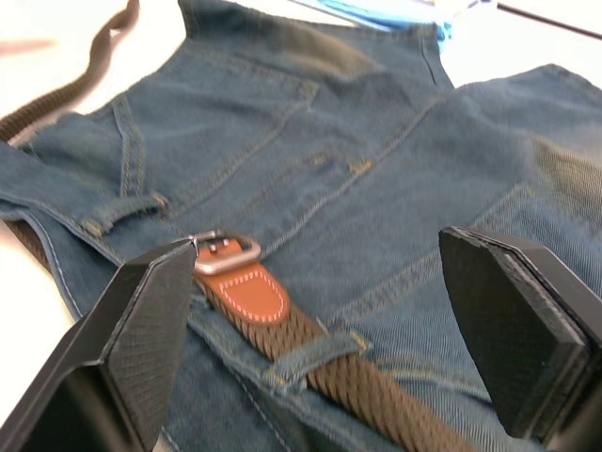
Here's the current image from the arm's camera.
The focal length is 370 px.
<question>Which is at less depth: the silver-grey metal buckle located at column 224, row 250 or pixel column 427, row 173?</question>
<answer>Pretty sure it's the silver-grey metal buckle located at column 224, row 250.</answer>
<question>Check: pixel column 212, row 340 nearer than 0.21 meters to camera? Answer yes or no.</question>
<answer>Yes.</answer>
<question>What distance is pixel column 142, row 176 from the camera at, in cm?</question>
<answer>Looks like 24.5 centimeters.</answer>
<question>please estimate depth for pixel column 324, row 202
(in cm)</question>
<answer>About 24.8 centimeters.</answer>
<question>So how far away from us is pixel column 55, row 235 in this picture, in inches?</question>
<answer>Somewhere near 7.9 inches.</answer>
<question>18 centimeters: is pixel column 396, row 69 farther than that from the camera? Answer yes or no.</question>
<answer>Yes.</answer>
